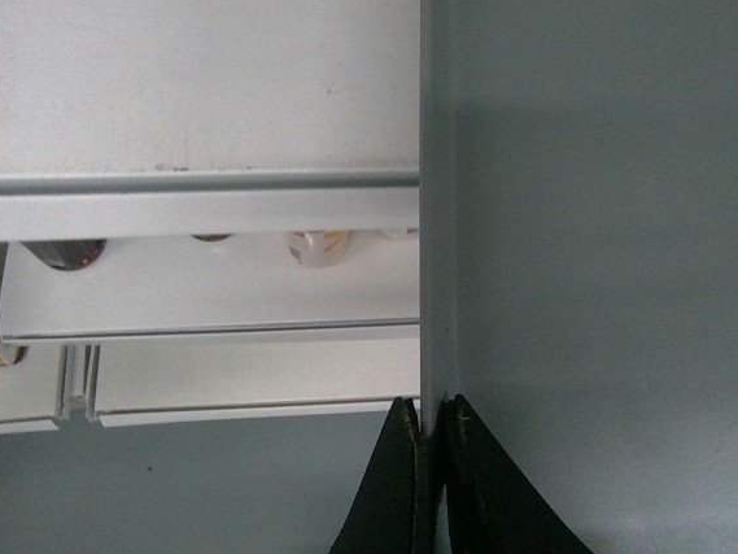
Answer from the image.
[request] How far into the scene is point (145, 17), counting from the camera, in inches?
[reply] Looks like 10.6in.
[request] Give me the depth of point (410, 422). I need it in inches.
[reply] Close to 3.3in.
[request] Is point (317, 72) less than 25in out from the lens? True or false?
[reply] true
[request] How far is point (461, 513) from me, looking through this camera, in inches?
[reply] Roughly 3.2in from the viewpoint.
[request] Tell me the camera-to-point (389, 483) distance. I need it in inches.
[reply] Point (389, 483) sits about 2.9in away.
